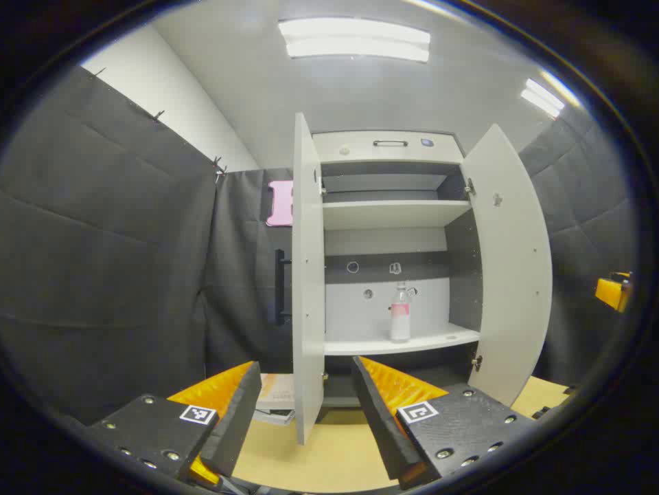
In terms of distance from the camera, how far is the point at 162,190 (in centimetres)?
82.9

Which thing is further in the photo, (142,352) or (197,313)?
(197,313)

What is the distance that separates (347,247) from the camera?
88.8cm

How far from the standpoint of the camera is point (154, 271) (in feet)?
2.416

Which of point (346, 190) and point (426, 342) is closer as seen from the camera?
point (426, 342)

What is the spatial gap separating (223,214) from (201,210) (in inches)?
5.73

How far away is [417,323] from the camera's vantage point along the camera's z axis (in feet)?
2.641

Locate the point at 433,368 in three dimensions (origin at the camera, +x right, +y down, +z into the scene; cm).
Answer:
(43.2, 53.0, 67.6)

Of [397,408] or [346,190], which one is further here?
[346,190]

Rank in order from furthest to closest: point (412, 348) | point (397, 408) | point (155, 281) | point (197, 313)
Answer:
point (197, 313), point (155, 281), point (412, 348), point (397, 408)

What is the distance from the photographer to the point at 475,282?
2.052 ft

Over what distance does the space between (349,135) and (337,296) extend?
2.331 ft

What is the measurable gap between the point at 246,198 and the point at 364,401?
4.505 ft

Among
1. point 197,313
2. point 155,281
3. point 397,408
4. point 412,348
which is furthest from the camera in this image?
point 197,313

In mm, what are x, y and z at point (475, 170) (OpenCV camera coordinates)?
(494, -287, 568)

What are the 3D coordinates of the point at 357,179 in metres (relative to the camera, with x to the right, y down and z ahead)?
(0.120, -0.309, 0.838)

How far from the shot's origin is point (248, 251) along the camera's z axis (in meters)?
1.171

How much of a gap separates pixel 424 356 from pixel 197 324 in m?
1.113

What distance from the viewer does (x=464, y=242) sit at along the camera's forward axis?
0.709 meters

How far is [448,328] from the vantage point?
69.5cm

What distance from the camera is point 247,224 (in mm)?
1218

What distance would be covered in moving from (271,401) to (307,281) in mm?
558

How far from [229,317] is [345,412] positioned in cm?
83.9
